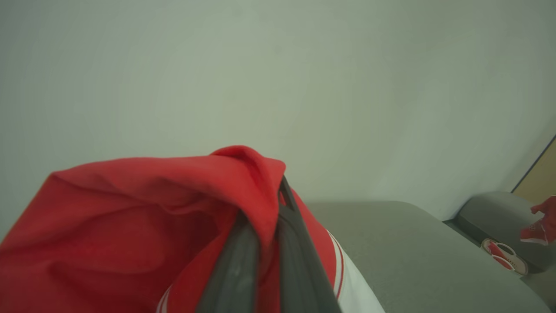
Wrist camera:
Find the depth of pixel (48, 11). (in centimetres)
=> 22.3 cm
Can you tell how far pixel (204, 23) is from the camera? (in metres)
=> 0.296 m
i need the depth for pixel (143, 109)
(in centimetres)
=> 32.4 cm
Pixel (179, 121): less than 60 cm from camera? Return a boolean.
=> true
